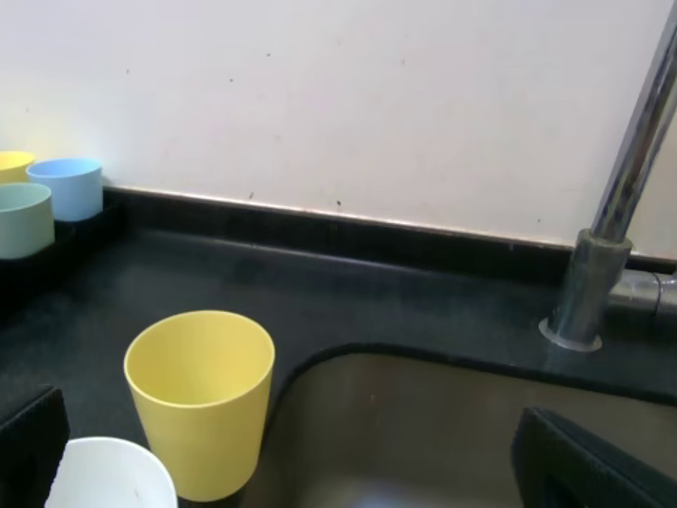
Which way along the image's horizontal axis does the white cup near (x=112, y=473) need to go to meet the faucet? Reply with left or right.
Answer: right
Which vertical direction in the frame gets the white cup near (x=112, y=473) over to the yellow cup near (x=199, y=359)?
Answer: up
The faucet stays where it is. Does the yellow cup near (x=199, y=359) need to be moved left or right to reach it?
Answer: right
